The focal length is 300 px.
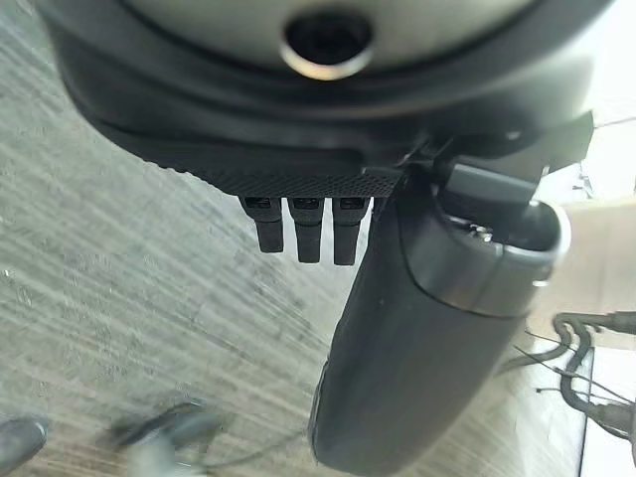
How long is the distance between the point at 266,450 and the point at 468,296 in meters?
0.696

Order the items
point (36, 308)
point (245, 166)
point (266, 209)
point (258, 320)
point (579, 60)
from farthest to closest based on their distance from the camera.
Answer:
point (258, 320) → point (36, 308) → point (266, 209) → point (245, 166) → point (579, 60)

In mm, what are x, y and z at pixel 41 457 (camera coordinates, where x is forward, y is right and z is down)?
(421, -412, 293)

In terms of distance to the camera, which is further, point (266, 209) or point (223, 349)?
point (223, 349)

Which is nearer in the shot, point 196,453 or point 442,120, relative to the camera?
point 442,120

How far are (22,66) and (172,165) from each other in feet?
1.965

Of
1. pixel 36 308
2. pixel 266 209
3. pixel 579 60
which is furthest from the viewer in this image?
pixel 36 308

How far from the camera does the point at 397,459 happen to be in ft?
0.306

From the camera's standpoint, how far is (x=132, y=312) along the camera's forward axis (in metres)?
0.493

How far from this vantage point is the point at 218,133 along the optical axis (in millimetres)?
55

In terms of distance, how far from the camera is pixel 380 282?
7.0cm

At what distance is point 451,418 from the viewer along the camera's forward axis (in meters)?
0.084

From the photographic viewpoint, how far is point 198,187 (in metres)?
0.565

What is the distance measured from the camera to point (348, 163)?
6.1cm

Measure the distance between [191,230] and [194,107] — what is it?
1.818 feet

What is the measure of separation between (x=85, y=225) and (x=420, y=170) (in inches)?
22.00

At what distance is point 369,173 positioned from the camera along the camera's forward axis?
0.073 meters

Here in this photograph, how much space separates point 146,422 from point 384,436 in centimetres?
55.8

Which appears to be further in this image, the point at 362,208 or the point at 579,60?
the point at 362,208

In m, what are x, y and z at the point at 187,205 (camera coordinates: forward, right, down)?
(0.550, -0.263, -0.082)

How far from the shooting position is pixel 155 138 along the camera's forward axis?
57mm

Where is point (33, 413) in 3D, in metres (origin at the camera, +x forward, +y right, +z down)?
(0.420, -0.420, 0.230)

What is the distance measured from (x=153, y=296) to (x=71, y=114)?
30.4 cm
